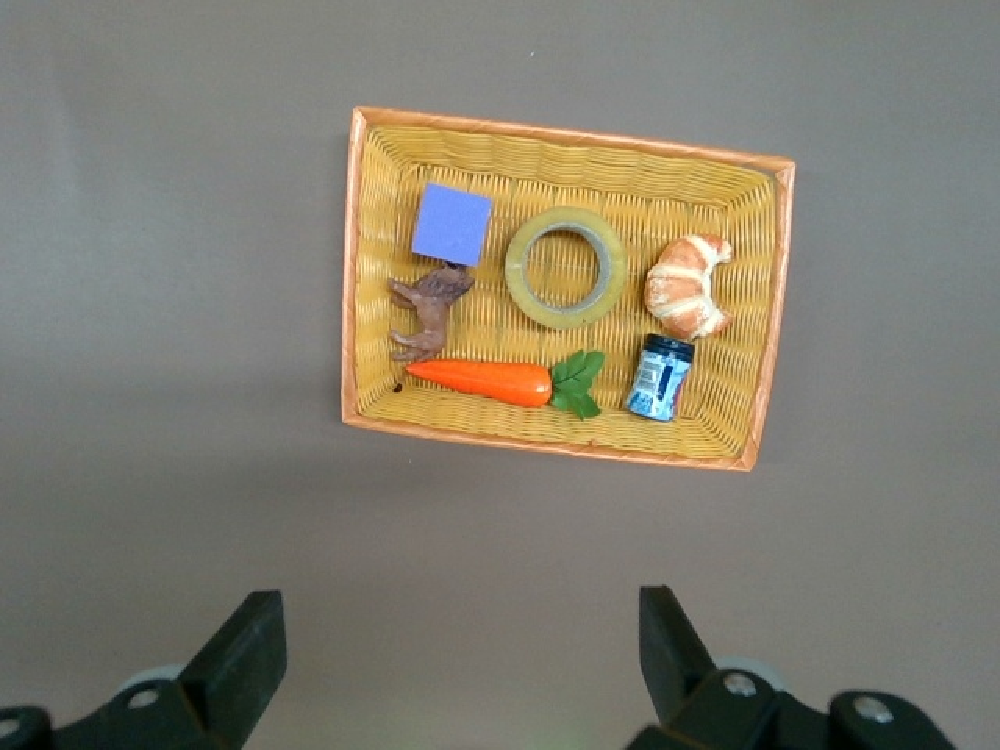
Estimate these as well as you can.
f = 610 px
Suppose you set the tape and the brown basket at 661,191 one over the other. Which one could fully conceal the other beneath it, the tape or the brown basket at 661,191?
The brown basket.
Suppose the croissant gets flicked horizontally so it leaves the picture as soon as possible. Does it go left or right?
Right.
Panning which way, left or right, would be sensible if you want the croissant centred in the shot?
Right.
